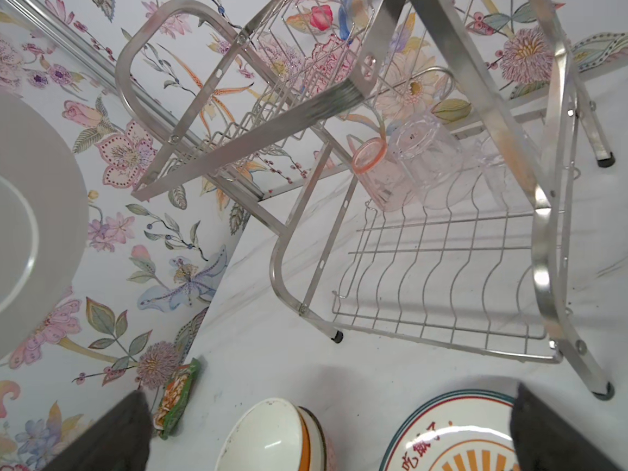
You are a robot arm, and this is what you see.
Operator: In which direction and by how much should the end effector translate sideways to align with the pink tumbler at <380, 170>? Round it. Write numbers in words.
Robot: right eight centimetres
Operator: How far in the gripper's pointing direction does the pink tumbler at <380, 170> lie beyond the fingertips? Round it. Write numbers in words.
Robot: forty centimetres
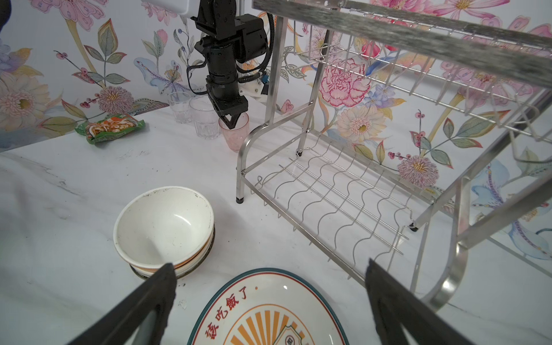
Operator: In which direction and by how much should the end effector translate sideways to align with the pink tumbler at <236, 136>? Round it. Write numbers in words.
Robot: left eight centimetres
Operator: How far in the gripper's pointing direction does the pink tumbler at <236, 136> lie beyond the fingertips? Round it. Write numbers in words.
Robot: forty-two centimetres
